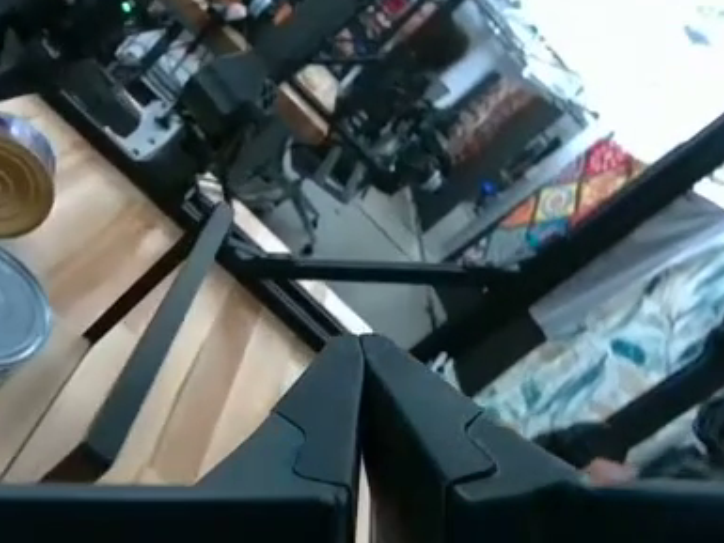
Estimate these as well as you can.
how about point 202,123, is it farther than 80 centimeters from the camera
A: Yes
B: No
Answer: B
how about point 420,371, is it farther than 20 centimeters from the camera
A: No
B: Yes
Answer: A
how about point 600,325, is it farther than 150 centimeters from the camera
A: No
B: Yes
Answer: B
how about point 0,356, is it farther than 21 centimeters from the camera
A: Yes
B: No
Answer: A
